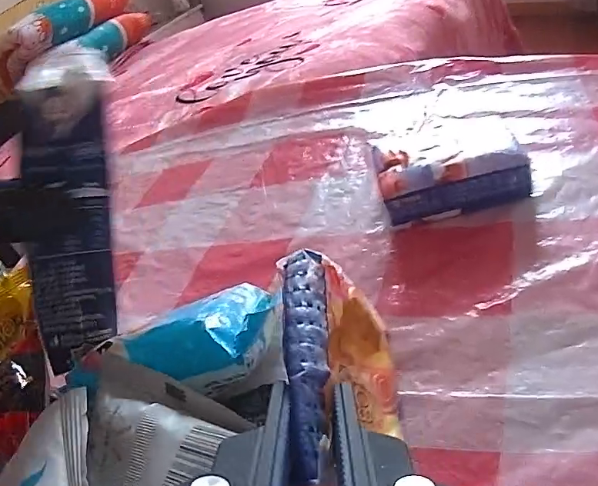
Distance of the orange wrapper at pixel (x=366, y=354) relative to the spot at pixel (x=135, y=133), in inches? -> That's roughly 33.3 in.
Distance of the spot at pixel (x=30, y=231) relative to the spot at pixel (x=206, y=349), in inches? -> That's roughly 3.0 in.
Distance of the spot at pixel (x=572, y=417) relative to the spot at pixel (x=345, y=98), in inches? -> That's roughly 11.8 in.
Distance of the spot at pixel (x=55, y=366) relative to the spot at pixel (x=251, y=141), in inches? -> That's roughly 9.6 in.
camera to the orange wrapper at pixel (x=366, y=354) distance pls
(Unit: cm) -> About 13.6 cm.
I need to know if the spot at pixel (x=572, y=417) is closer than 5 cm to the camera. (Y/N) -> N
